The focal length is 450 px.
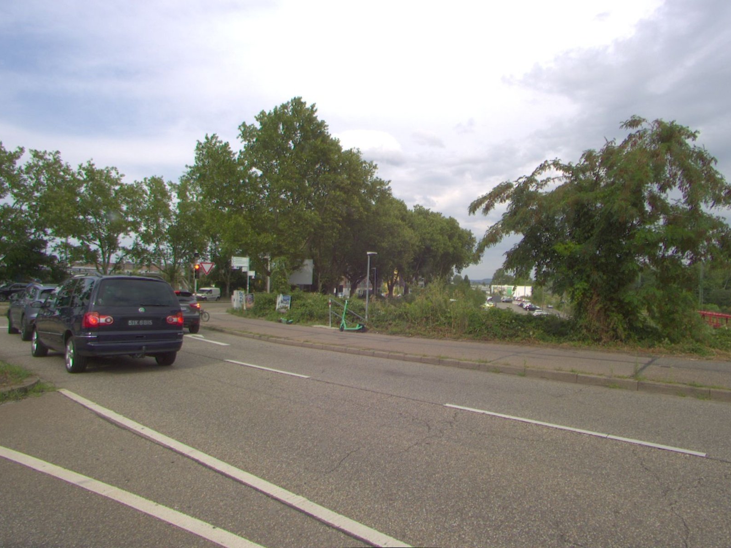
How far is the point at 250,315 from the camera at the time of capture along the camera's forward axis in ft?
85.7

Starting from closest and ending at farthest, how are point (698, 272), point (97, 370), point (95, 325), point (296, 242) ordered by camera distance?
point (95, 325), point (97, 370), point (698, 272), point (296, 242)

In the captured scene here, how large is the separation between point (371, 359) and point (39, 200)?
4602 cm

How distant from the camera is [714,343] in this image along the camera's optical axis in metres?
10.0

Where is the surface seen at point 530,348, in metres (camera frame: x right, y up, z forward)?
(4.42, -1.91, 11.78)

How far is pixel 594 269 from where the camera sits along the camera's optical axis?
450 inches

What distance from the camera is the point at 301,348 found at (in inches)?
511

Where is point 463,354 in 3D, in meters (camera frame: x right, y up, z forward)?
(2.33, -1.83, 10.48)

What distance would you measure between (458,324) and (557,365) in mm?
5622

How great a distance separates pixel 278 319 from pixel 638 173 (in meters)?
16.8

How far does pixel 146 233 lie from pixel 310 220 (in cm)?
3035

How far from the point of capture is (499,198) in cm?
1436

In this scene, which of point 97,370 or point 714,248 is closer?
point 97,370

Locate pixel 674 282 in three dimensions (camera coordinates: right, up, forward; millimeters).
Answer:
(8089, -226, 11300)

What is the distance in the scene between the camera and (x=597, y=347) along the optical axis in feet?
36.7

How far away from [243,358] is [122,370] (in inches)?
101

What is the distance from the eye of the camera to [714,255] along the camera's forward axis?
991cm

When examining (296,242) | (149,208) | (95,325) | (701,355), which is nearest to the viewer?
(95,325)

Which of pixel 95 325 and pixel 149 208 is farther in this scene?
pixel 149 208

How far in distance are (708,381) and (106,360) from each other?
1129 centimetres

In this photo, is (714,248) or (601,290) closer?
(714,248)

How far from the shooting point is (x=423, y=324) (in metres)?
15.6

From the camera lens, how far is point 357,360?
1050 centimetres
